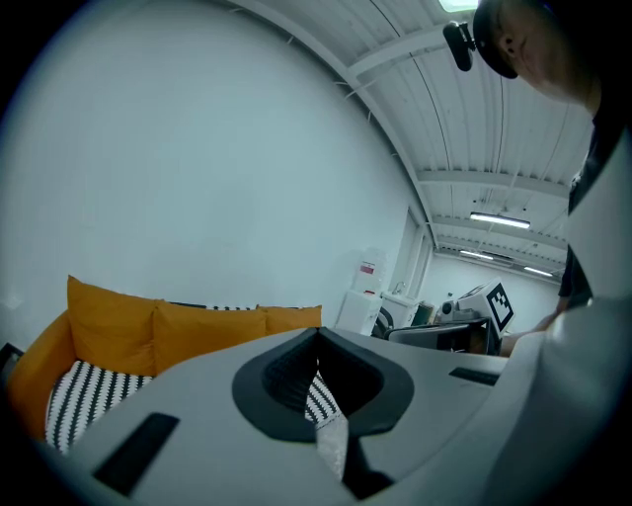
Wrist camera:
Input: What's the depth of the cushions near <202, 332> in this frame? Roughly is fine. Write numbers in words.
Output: forty-nine centimetres
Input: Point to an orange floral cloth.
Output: not in frame
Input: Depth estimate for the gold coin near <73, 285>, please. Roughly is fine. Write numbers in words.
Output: no gold coin in this image
